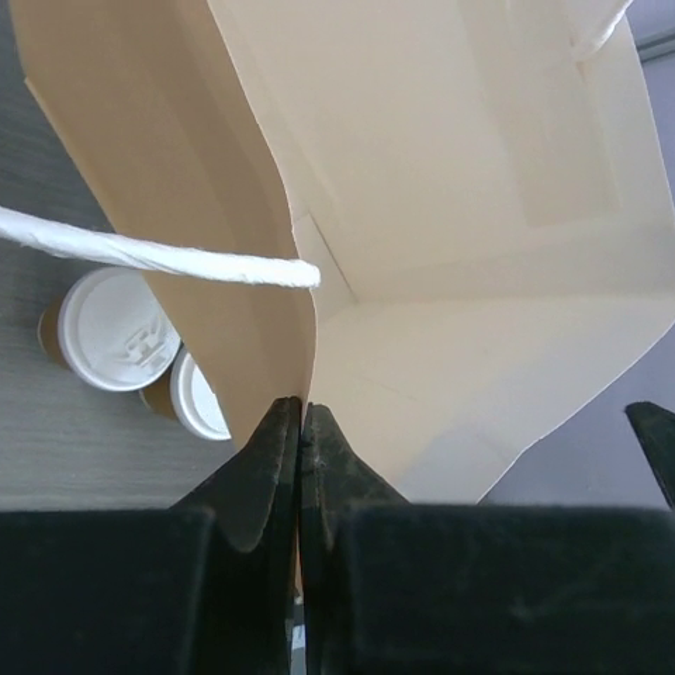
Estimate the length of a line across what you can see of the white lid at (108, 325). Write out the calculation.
Actual span ≈ 8.6 cm
Edges: (81, 280), (145, 386)
Apparent span = √((145 − 81)² + (386 − 280)²) = 124 px
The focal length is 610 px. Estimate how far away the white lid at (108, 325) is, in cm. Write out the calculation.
Distance = focal length × actual span ÷ apparent span = 610 × 8.6 ÷ 124 = 42.3 cm
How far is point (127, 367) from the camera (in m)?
0.430
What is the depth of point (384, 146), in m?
0.336
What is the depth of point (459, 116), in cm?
30.8
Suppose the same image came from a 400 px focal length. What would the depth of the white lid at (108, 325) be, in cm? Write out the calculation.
Distance = focal length × actual span ÷ apparent span = 400 × 8.6 ÷ 124 = 27.7 cm
